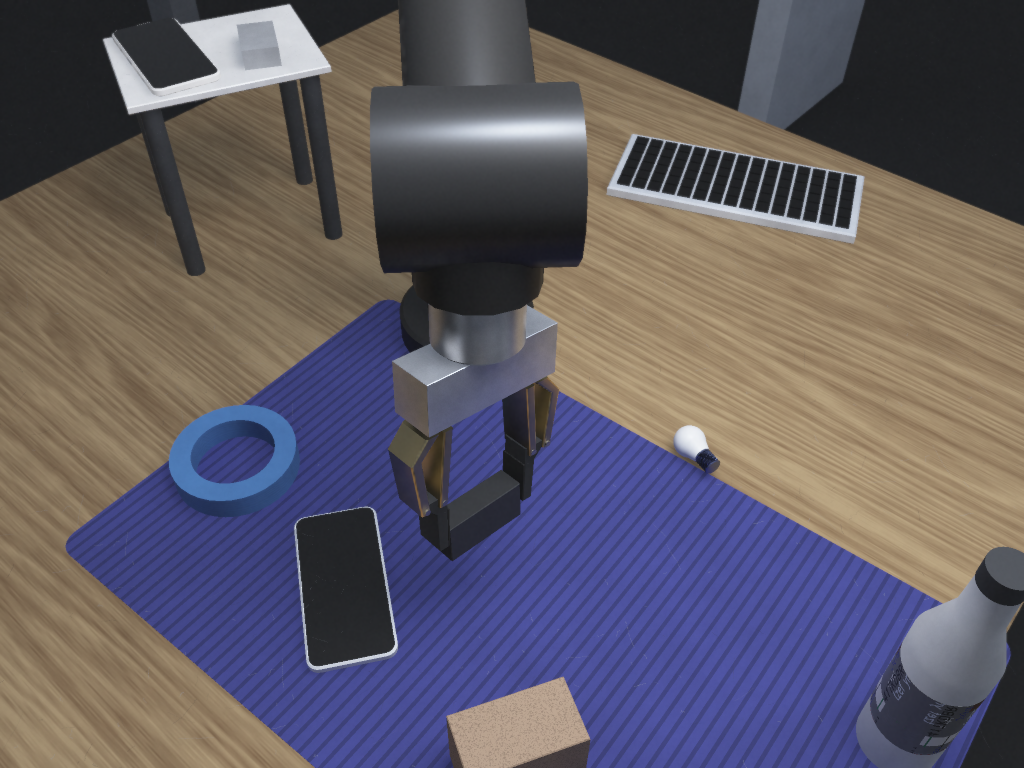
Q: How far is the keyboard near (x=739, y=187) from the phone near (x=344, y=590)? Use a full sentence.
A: The distance from the keyboard near (x=739, y=187) to the phone near (x=344, y=590) is 0.708 metres.
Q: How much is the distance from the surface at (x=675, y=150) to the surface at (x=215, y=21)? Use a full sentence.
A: A straight line from the surface at (x=675, y=150) to the surface at (x=215, y=21) would be 0.578 metres long.
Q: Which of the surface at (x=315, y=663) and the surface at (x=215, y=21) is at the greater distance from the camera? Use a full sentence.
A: Between the surface at (x=215, y=21) and the surface at (x=315, y=663), the one that lies farther from the camera is the surface at (x=215, y=21).
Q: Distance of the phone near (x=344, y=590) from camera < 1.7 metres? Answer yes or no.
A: Yes
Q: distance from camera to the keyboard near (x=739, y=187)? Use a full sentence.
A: The estimated depth of the keyboard near (x=739, y=187) from the camera is 1.204 metres.
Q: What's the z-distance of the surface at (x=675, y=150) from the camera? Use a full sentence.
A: The surface at (x=675, y=150) lies at roughly 1.263 metres from the camera.
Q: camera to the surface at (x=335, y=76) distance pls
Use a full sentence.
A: The picture puts the surface at (x=335, y=76) at a depth of 1.418 metres.
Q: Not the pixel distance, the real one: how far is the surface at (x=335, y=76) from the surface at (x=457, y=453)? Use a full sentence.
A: The straight-line distance between the surface at (x=335, y=76) and the surface at (x=457, y=453) is 0.739 metres.
